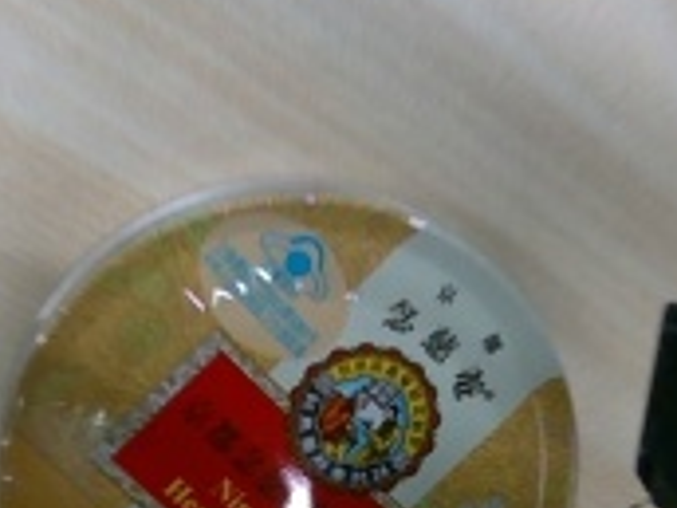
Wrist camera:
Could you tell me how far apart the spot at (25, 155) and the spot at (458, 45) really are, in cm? Close to 6.1 cm.
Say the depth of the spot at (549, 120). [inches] It's roughly 5.1 in from the lens.
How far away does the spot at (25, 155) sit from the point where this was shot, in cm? Approximately 11.0 cm.
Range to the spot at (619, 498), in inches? Its depth is about 5.5 in.
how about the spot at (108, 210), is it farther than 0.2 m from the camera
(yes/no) No
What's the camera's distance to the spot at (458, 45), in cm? Looks like 12.4 cm.
